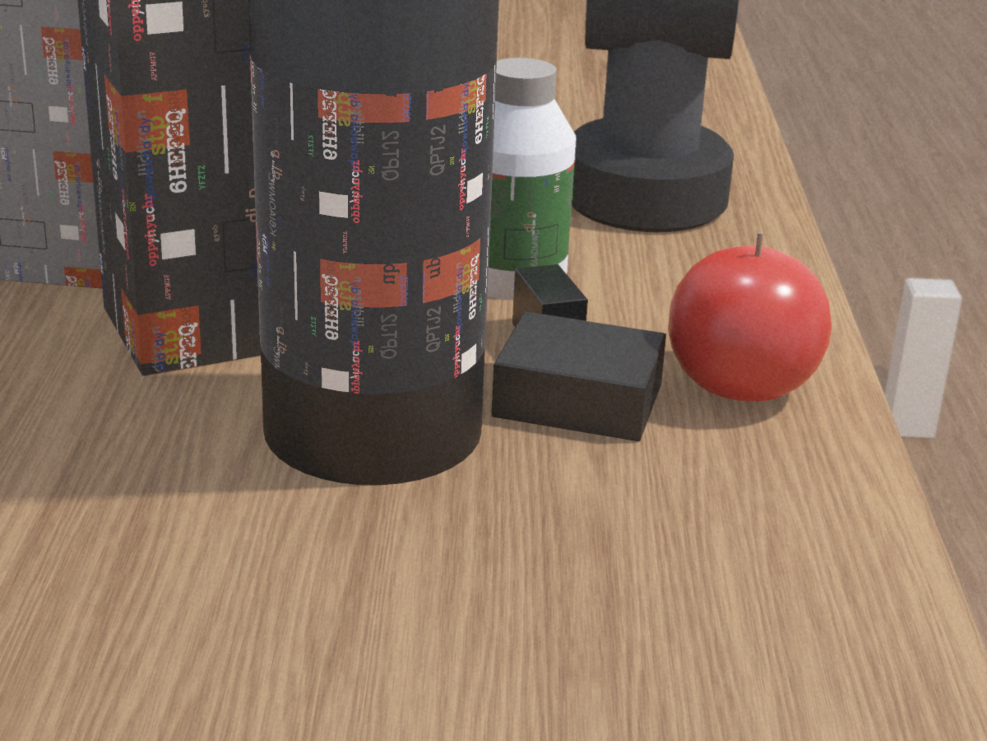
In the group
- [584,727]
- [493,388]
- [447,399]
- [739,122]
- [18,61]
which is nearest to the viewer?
[584,727]

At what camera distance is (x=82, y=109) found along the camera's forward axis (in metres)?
0.712

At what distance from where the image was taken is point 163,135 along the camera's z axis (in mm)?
637

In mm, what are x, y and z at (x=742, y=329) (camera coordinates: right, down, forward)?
(100, -16, 645)

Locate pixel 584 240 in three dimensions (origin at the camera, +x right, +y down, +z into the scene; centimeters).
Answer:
(4.6, -6.6, 82.5)

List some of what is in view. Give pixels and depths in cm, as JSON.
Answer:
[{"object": "bottle", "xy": [528, 174], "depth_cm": 73.1}]

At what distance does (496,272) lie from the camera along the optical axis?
2.479 feet

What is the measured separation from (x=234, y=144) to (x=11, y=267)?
0.535ft

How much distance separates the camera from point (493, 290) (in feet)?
2.495

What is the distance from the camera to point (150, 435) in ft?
2.102

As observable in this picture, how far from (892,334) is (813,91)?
1.303m

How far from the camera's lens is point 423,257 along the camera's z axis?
574 mm

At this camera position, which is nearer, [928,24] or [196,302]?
[196,302]

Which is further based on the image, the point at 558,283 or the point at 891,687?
the point at 558,283

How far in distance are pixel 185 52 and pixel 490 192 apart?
134 mm

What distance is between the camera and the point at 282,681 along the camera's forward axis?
512mm

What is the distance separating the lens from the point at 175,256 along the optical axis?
66.3 cm

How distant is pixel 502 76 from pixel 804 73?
3.470 metres
